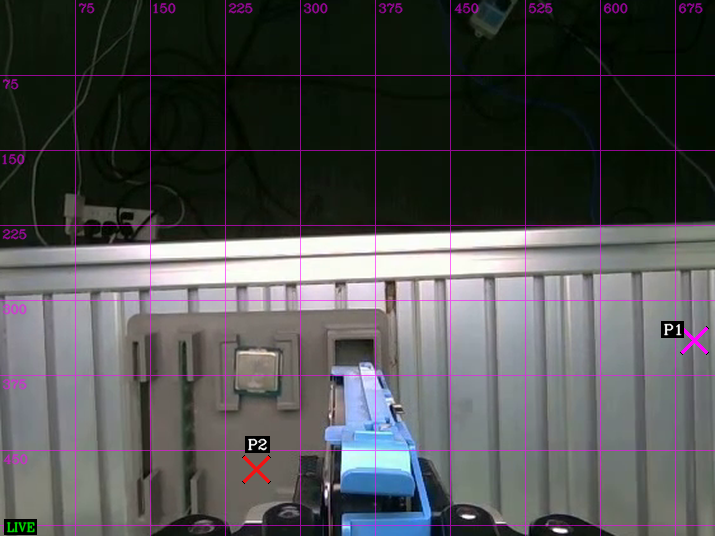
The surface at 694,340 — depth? From the viewpoint of this photo, the surface at 694,340 is 16.3 inches away.
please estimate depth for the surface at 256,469 The surface at 256,469 appears at a camera distance of 15.3 inches.
